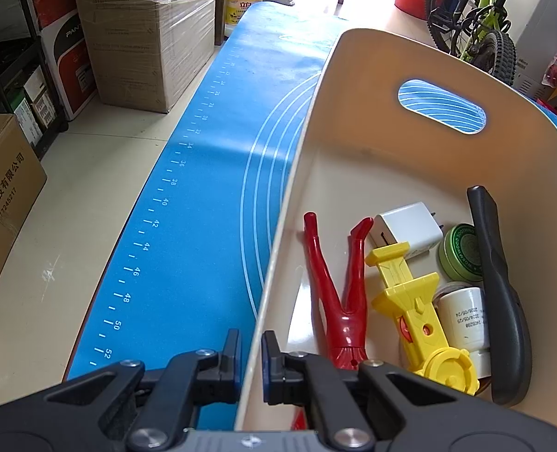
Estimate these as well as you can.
Can you see whether pixel (x=297, y=82) or pixel (x=436, y=33) is farther from the camera?
=> Pixel (x=436, y=33).
Estimate the true distance between pixel (x=98, y=219) and pixel (x=297, y=82).
=> Approximately 59.8 cm.
Tell which is farther away: pixel (x=454, y=37) or pixel (x=464, y=406).
=> Pixel (x=454, y=37).
